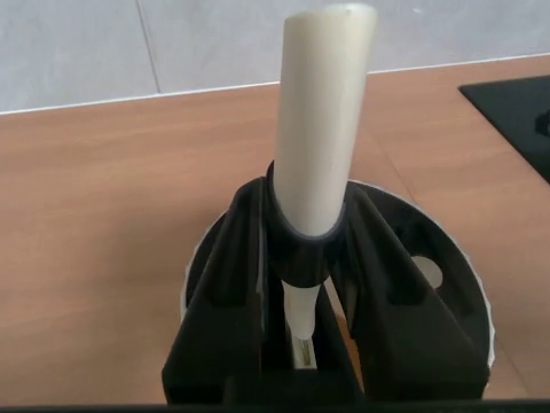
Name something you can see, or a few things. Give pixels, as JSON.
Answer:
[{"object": "cream-handled utensil", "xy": [321, 103]}]

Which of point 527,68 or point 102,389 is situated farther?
point 527,68

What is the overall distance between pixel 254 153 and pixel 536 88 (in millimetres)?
511

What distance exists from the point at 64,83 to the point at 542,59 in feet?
2.751

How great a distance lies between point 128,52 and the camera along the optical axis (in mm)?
524

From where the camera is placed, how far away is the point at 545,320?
13.96 inches

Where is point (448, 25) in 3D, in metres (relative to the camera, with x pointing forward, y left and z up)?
(0.618, -0.286, 0.298)

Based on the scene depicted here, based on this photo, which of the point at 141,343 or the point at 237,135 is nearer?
the point at 141,343

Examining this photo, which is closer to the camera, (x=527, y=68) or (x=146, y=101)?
(x=146, y=101)

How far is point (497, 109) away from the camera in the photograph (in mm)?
586

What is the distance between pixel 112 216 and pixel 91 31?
264mm

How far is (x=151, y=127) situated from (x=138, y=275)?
0.776 feet

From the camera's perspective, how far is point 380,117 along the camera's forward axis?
56.2 cm

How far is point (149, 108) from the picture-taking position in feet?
1.789

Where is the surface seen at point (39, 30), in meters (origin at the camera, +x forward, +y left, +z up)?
(0.476, 0.303, 0.226)

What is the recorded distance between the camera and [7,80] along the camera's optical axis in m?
0.512

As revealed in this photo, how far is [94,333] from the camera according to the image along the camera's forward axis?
321 millimetres

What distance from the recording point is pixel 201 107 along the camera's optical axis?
0.553m
